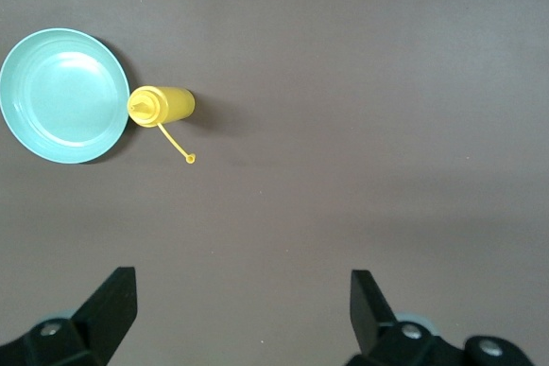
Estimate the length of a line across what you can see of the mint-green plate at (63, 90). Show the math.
True size ≈ 19.9 cm
Edges: (63, 28), (63, 163)
Size in pixels = 163 − 28 = 135 px
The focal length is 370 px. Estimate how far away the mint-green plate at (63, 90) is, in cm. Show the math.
Depth = focal length × true size / size in pixels = 370 × 19.9 / 135 = 54.5 cm
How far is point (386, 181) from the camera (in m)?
0.565
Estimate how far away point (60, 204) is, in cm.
59.1
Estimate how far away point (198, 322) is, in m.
0.615
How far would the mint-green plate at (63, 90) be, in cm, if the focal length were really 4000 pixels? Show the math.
Depth = focal length × true size / size in pixels = 4000 × 19.9 / 135 = 589.6 cm
